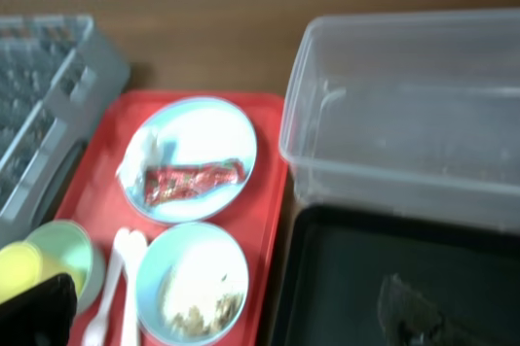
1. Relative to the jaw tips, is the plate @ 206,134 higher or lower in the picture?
higher
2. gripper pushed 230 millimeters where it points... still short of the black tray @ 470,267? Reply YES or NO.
NO
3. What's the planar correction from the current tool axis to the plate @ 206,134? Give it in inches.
1.2 left; 2.4 down
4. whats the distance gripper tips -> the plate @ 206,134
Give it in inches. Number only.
13.9
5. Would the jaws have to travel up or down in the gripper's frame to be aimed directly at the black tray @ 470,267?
down
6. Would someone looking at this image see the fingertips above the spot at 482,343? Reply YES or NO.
YES
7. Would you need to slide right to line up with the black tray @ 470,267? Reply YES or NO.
YES
